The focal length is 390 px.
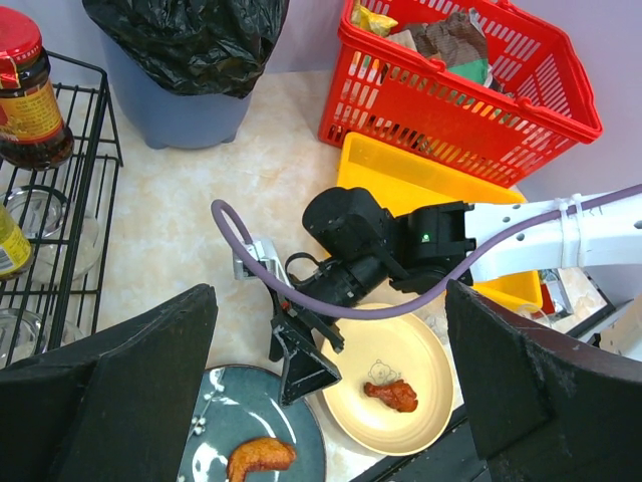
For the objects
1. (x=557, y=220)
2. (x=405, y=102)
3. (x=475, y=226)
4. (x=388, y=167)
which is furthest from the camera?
(x=388, y=167)

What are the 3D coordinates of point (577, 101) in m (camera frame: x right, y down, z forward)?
(0.431, -0.239, 0.665)

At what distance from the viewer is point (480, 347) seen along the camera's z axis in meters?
0.11

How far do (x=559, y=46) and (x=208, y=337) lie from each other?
900 millimetres

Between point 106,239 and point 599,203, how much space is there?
1.824 ft

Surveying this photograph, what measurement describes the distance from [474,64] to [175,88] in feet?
1.76

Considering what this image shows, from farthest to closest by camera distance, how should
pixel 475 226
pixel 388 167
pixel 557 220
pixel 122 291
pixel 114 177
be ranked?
pixel 388 167
pixel 114 177
pixel 122 291
pixel 475 226
pixel 557 220

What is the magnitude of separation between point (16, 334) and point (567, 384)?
15.42 inches

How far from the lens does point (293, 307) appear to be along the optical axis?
39.3 cm

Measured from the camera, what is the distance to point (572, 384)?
0.227 feet

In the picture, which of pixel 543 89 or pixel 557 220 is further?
pixel 543 89

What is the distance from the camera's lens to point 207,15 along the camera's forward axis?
389 millimetres

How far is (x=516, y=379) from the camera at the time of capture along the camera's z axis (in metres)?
0.09

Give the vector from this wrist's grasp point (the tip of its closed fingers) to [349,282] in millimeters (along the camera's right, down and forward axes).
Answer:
(24, 24, 261)

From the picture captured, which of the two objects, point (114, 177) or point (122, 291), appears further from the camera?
point (114, 177)

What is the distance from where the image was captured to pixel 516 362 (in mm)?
90

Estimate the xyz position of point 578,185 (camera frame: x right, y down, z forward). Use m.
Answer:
(0.535, -0.120, 0.823)

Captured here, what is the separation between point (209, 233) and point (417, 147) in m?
0.40

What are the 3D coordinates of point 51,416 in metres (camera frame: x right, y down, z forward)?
(-0.044, 0.028, 0.063)

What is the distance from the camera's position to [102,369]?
76 mm

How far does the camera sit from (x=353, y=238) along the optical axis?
0.37 metres

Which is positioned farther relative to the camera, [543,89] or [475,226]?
[543,89]

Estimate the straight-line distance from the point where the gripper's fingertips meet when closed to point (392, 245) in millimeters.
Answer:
245

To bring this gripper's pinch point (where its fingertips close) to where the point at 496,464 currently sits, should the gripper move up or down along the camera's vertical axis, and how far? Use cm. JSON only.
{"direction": "down", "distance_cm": 3.9}

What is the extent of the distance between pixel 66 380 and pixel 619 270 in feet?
3.23

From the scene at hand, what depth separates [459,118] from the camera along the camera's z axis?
2.077ft

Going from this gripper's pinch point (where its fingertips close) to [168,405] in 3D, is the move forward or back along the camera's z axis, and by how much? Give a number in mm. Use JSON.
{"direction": "back", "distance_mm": 43}
